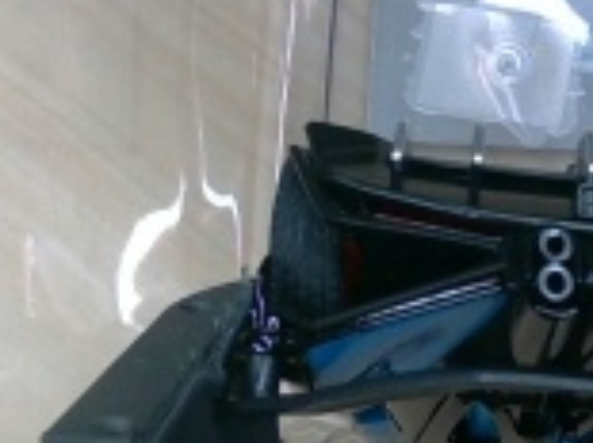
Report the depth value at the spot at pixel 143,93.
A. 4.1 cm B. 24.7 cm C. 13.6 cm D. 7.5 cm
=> B.
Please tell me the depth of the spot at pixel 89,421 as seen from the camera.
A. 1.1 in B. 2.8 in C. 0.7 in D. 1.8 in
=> B.
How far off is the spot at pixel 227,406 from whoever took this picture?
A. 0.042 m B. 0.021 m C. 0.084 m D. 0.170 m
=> C.
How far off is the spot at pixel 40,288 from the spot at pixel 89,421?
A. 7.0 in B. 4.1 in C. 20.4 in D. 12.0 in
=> A.
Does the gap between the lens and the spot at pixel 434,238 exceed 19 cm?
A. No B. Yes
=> A.
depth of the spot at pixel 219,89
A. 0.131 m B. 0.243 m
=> B.
